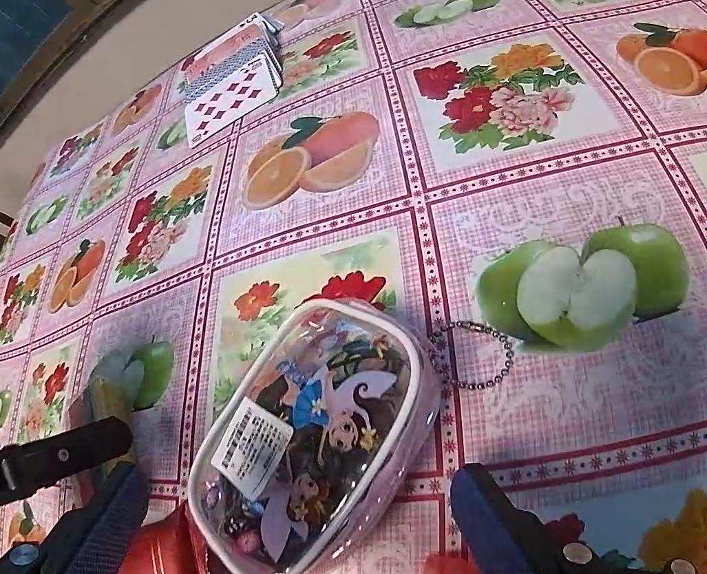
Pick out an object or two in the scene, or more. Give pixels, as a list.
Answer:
- clear zip pouch [314, 447]

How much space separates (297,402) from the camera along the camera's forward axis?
13.6 cm

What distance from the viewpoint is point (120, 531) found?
0.077m

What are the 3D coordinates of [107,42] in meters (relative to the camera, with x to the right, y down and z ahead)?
(-0.681, -0.766, 0.952)

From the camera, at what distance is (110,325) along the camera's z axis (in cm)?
25.7

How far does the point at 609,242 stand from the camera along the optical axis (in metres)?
0.146

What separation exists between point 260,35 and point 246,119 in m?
0.116

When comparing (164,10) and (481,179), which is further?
(164,10)

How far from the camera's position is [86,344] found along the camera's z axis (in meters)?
0.262

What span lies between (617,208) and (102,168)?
1.589ft

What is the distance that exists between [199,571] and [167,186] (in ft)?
0.920

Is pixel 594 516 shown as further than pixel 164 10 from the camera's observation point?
No

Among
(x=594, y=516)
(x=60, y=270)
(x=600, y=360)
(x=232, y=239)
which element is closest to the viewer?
(x=594, y=516)

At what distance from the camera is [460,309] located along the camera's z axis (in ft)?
0.528

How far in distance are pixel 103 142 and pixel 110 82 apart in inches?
34.57

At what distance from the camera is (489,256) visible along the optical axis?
0.166 m

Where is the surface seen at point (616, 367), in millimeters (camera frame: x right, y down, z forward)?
(92, 24, 124)

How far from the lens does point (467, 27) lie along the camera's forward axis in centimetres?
25.0
